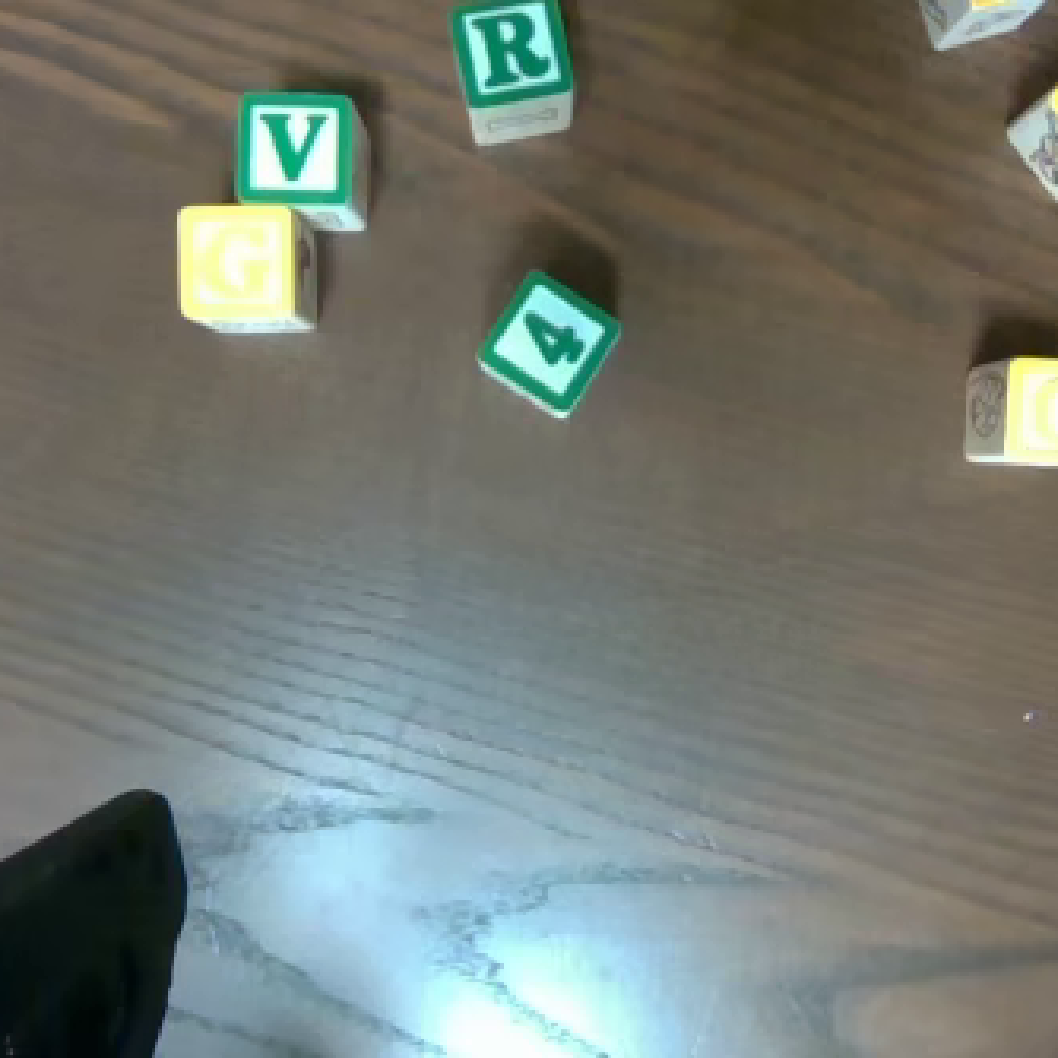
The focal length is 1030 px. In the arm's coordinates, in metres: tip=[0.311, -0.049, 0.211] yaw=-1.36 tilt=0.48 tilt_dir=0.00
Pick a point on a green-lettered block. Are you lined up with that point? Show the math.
Green-lettered block: at (508, 30)
Where the gripper would land: (549, 608)
Offset right in the image ≈ -0.014 m
Offset up in the image ≈ 0.161 m
Image right, in the arm's axes = (cos(yaw), sin(yaw)) = (cos(-1.36), sin(-1.36)) = (0.209, -0.978)
Image up, in the arm's axes = (-sin(yaw), cos(yaw)) = (0.978, 0.209)
Move = offset right × image right + offset up × image up = -0.014 × (0.209, -0.978) + 0.161 × (0.978, 0.209) = (0.155, 0.047) m
New position = tip + move = (0.311, -0.049) + (0.155, 0.047) = (0.466, -0.002) m
Distance to move = √(0.155² + 0.047²) = 0.162 m
Lined up (within 0.02 m)? 0.162 ≥ 0.02, so no
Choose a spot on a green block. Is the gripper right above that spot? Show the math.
Green block: at (549, 343)
Where the gripper would land: (549, 608)
Offset right in the image ≈ -0.001 m
Offset up in the image ≈ 0.076 m
Image right, in the arm's axes = (cos(yaw), sin(yaw)) = (cos(-1.36), sin(-1.36)) = (0.209, -0.978)
Image up, in the arm's axes = (-sin(yaw), cos(yaw)) = (0.978, 0.209)
Move = offset right × image right + offset up × image up = -0.001 × (0.209, -0.978) + 0.076 × (0.978, 0.209) = (0.074, 0.017) m
New position = tip + move = (0.311, -0.049) + (0.074, 0.017) = (0.385, -0.032) m
Distance to move = √(0.074² + 0.017²) = 0.076 m
Lined up (within 0.02 m)? 0.076 ≥ 0.02, so no
